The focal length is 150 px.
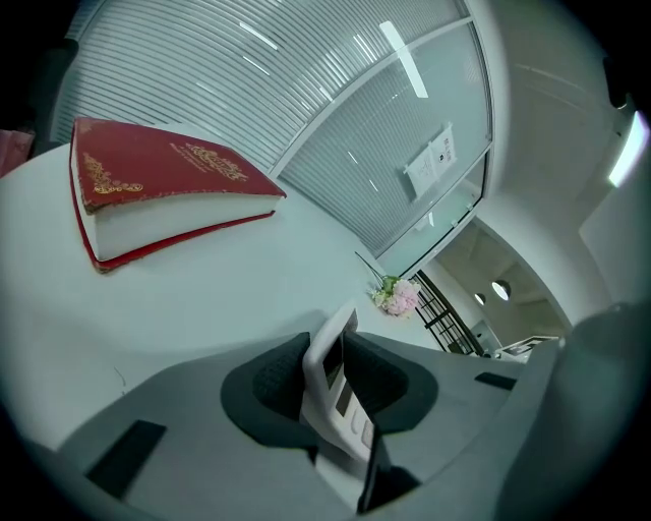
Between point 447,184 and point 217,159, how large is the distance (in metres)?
1.593

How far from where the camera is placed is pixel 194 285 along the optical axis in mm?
99

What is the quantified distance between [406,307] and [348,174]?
2.264 feet

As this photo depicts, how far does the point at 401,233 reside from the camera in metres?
1.299

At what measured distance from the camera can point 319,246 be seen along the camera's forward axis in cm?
36.2

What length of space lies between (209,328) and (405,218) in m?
1.379

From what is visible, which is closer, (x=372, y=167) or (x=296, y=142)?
(x=296, y=142)

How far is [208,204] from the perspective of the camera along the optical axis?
0.117 meters

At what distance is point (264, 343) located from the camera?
0.110m

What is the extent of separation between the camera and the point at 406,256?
6.064 ft

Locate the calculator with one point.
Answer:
[335,351]

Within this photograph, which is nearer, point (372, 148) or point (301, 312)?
point (301, 312)

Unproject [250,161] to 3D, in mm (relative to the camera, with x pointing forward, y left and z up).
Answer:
(520, 299, 397)

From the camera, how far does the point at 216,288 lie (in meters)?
0.112

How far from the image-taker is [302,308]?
6.78 inches

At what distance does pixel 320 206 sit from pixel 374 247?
2.279 ft

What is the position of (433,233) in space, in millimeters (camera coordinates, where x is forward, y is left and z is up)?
(1721, -1389, 341)
